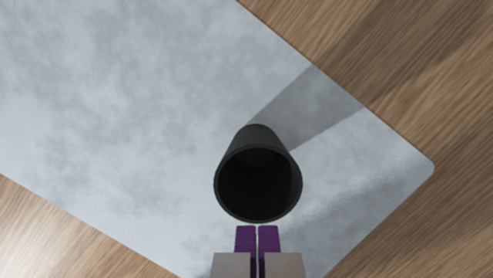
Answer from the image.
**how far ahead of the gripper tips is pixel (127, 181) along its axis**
Approx. 14 cm.

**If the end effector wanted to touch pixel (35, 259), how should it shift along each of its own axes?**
Left by 25 cm, down by 13 cm and forward by 14 cm.

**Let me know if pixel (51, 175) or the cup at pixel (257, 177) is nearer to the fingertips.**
The cup at pixel (257, 177).

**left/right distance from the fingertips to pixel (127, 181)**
Left by 13 cm.

